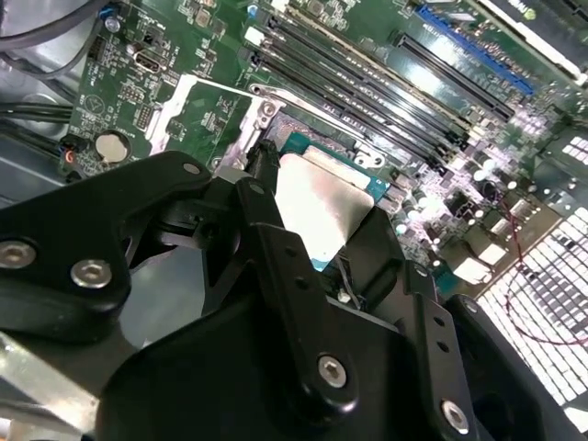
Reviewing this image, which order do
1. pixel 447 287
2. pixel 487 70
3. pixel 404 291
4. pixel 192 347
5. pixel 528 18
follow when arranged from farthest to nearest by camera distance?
pixel 447 287, pixel 487 70, pixel 528 18, pixel 404 291, pixel 192 347

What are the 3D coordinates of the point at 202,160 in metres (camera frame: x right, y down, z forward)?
(-0.062, -0.039, 0.250)

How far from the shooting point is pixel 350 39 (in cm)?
21.1

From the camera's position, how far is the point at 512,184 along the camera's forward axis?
0.250 metres

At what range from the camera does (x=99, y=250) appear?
0.225 feet

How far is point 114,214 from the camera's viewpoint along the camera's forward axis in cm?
7.8

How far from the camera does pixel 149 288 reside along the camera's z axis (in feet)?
0.752

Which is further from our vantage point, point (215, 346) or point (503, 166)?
point (503, 166)

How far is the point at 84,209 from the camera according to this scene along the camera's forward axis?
7.6 centimetres

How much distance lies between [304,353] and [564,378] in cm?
20.3

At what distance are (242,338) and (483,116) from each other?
0.230 m

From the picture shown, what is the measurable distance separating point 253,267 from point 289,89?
16.4 cm

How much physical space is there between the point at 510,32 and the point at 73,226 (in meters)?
0.172

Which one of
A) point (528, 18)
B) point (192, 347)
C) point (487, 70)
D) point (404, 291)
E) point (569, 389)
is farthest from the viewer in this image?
point (487, 70)

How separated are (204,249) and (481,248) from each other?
225mm

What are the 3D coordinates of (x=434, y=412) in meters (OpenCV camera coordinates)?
(0.026, 0.036, 0.067)

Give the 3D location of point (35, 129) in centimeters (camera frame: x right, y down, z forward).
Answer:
(-18.1, -6.2, 25.3)

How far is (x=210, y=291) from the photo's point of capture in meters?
0.105

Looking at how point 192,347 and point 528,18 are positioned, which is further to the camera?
point 528,18

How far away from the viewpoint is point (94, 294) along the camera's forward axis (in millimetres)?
61

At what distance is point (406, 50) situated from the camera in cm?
21.4

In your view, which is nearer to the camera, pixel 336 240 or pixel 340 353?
pixel 340 353

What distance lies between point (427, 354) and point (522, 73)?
7.13 inches
